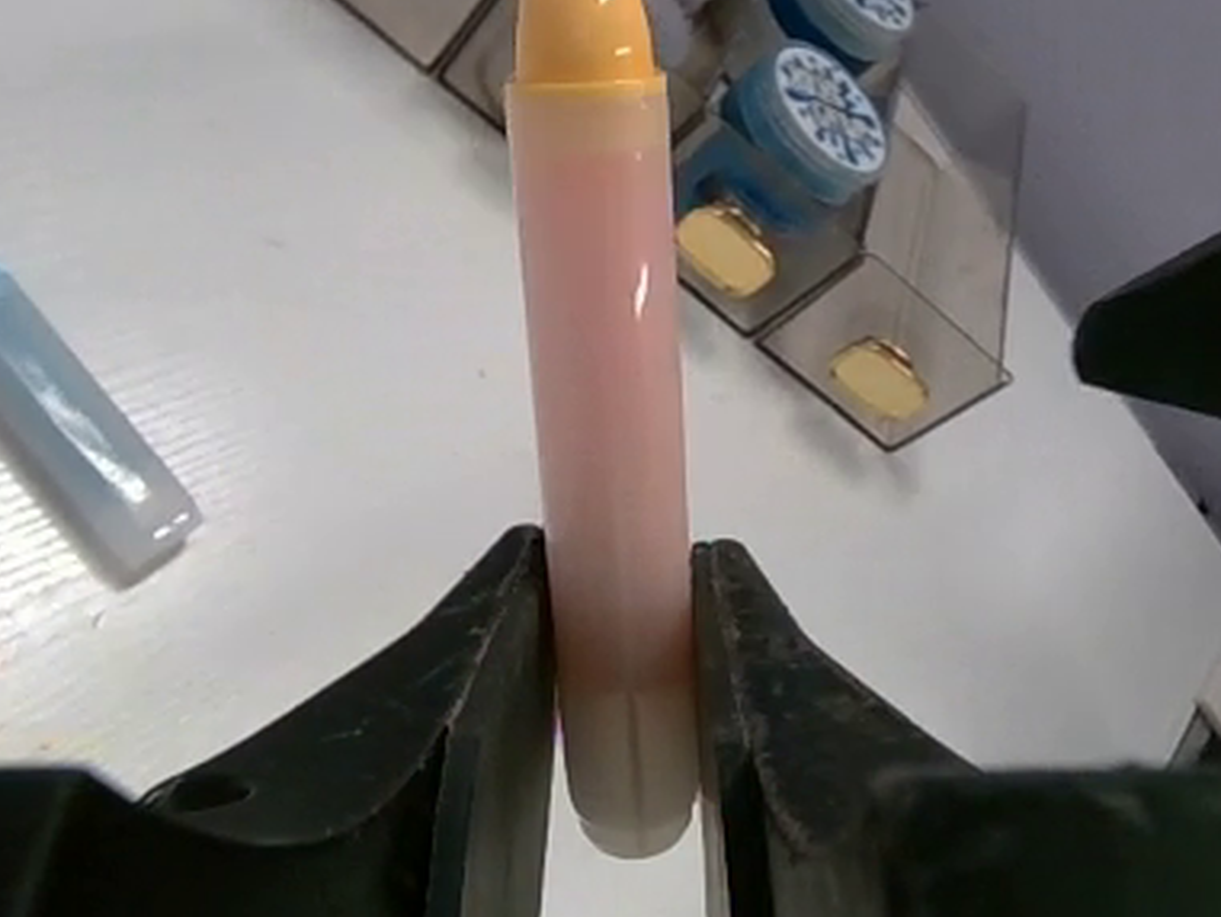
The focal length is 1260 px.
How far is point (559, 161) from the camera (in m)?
0.115
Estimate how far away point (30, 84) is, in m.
0.347
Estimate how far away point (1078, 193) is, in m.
0.729
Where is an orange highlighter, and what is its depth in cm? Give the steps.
Pixel: (591, 165)
Edge pixels: (526, 314), (674, 307)
Apparent size = √((674 − 526)² + (314 − 307)²) = 148 px
Real size ≈ 1.4 cm
Depth = focal length × real size ÷ apparent size = 1260 × 1.4 ÷ 148 = 11.9 cm
